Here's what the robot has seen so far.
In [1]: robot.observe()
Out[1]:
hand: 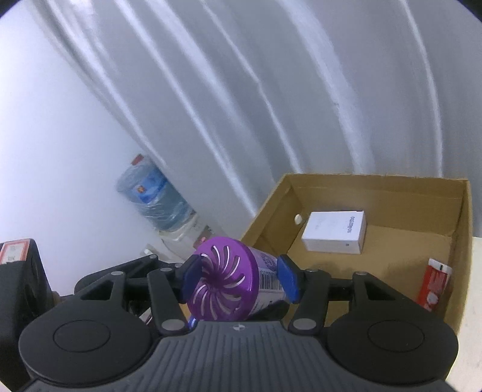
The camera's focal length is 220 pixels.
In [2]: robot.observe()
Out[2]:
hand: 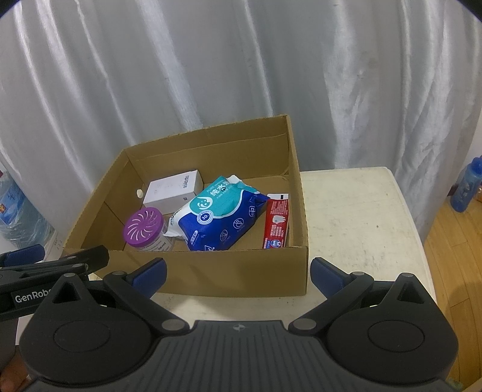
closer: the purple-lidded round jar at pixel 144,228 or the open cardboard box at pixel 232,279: The open cardboard box
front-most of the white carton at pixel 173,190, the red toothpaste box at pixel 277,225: The red toothpaste box
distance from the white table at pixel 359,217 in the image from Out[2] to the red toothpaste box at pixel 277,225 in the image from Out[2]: 0.120 m
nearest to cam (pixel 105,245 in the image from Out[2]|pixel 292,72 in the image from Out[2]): Pixel 105,245 in the image from Out[2]
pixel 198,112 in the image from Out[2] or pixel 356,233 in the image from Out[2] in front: Pixel 356,233 in the image from Out[2]
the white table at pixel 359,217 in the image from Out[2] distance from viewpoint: 0.283 m
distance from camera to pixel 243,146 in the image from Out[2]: 0.348 m
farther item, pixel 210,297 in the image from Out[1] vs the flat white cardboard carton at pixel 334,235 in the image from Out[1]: The flat white cardboard carton at pixel 334,235 in the image from Out[1]
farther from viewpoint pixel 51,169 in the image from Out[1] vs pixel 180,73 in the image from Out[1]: Pixel 51,169 in the image from Out[1]
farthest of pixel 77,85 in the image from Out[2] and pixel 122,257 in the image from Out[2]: Pixel 77,85 in the image from Out[2]
